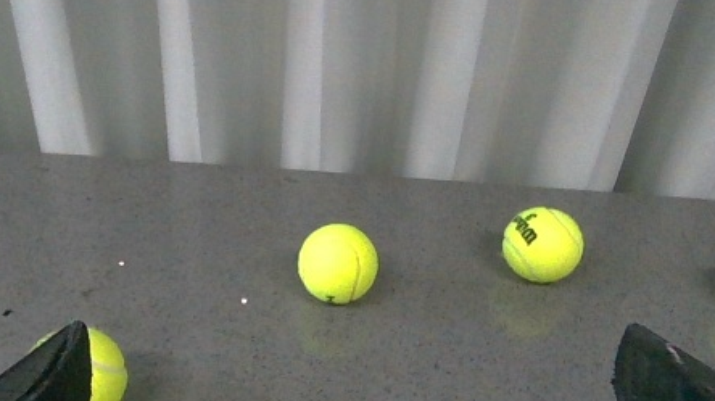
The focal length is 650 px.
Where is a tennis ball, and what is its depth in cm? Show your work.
Location: (338, 261)
Edges: (298, 264), (377, 264)
Span in the image = 377 - 298 = 79 px
Physical span ~ 6.5 cm
Distance from the camera = focal length * physical span / span in the image = 650 * 6.5 / 79 = 53.5 cm
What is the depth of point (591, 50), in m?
0.668
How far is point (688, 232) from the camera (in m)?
0.689
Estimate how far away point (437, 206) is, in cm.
70.7
